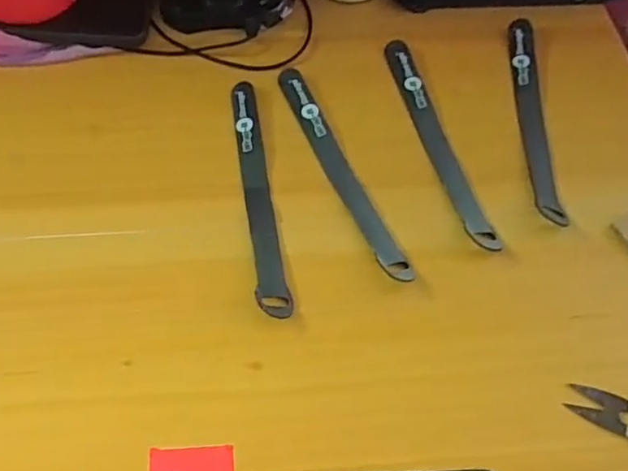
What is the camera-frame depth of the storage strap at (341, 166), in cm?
42.8
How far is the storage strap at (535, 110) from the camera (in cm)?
45.0
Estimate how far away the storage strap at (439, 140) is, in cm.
44.0
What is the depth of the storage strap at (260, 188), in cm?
42.0
